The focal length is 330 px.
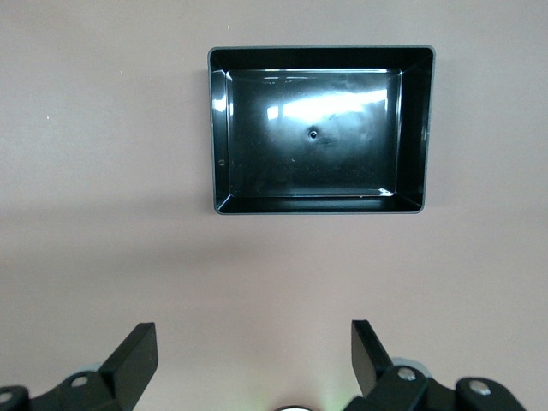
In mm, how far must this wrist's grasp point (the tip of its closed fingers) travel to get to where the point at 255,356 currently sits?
561

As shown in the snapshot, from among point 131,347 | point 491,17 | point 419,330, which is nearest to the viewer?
point 131,347

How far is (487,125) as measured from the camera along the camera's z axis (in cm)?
57.2

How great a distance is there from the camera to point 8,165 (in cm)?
59.9

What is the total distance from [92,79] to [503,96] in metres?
0.71

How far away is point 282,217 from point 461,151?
33.9cm

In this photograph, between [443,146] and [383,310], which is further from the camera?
[383,310]

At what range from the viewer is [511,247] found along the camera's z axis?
613 mm

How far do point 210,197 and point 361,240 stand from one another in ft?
0.95

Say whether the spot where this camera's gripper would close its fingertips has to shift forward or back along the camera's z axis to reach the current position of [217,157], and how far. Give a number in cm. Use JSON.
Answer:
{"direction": "forward", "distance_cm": 38.2}

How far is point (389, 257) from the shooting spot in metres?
0.62

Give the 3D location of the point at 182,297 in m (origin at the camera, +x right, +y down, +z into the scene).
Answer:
(-0.182, 0.177, 0.645)

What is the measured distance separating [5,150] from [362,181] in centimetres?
64.7

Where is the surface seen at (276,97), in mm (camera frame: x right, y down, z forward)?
(1, -189, 569)

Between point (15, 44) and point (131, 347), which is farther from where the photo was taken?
point (15, 44)

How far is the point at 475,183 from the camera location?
59.2cm

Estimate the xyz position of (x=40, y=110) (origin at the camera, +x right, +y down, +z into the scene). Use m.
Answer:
(-0.416, -0.171, 0.579)

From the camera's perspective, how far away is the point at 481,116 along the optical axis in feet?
1.87

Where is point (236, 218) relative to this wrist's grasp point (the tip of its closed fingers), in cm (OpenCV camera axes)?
(-6.2, -3.8, 44.9)

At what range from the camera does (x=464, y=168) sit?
58.7 centimetres

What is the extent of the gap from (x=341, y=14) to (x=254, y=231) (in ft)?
1.31

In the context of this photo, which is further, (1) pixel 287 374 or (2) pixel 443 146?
(1) pixel 287 374

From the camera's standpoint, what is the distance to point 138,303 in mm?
650

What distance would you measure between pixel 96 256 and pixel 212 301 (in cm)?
24.0

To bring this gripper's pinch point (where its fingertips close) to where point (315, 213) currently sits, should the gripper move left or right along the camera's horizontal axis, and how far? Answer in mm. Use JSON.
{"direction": "right", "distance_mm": 74}

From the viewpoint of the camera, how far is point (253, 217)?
24.09 inches

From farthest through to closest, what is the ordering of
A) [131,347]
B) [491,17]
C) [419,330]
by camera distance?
[419,330]
[491,17]
[131,347]
